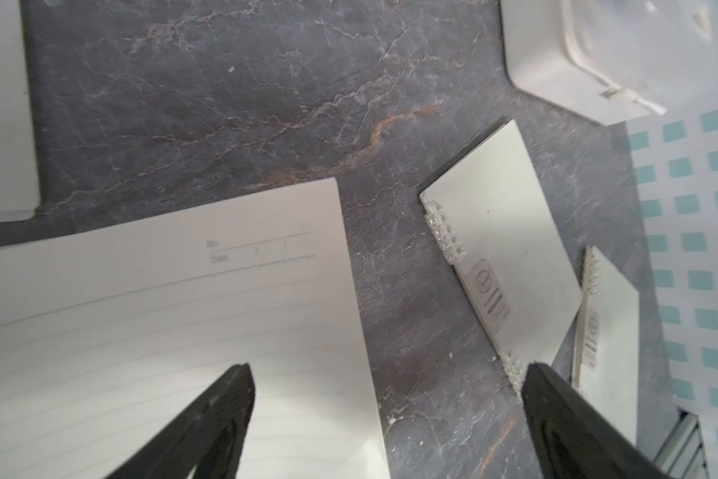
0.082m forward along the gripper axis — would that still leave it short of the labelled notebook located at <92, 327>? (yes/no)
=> No.
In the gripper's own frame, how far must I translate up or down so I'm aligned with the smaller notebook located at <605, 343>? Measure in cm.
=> The TCP, moving up or down in the gripper's own frame to center on the smaller notebook located at <605, 343>, needs to go 20.6cm down.
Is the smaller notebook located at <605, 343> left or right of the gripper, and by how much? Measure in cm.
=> 26.4cm to the right, approximately.
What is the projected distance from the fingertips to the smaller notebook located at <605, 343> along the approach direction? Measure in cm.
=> Looks like 19.7cm.
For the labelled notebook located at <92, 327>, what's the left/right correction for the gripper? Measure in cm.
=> 12.7cm to the left to line up with the labelled notebook located at <92, 327>.
